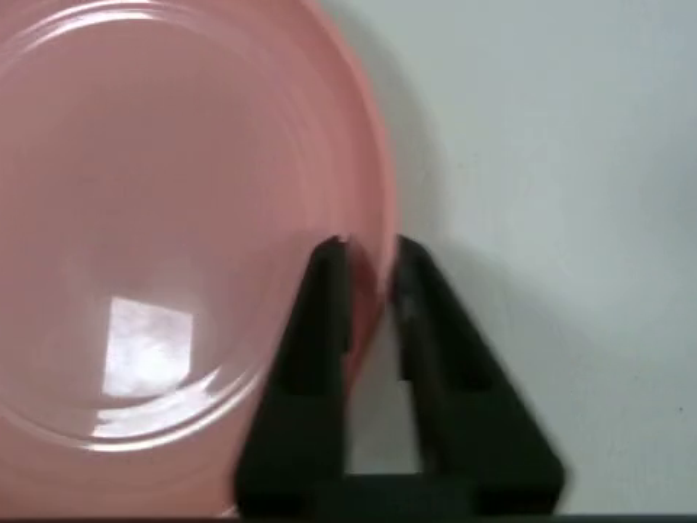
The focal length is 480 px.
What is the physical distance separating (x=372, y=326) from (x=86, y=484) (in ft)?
0.328

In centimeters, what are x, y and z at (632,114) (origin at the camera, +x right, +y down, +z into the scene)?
(7.9, -4.1, 13.4)

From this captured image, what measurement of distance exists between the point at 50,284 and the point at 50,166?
3.9 centimetres

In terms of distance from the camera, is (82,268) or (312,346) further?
(82,268)

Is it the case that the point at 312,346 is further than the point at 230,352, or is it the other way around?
the point at 230,352

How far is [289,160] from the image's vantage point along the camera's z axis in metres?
0.143

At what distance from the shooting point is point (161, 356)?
0.144 meters

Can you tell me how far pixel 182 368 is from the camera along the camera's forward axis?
14.3 centimetres

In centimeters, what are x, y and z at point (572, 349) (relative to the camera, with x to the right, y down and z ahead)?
(6.2, 2.4, 13.2)

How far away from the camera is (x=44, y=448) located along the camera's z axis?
0.462ft

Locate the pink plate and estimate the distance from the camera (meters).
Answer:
(121, 234), 0.150 meters

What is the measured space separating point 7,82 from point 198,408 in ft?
0.422

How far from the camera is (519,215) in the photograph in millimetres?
136

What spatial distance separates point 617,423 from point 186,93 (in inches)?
6.31

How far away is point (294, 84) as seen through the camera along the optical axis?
0.142 meters

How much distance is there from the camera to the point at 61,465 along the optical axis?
0.139 metres

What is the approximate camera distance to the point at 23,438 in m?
0.141
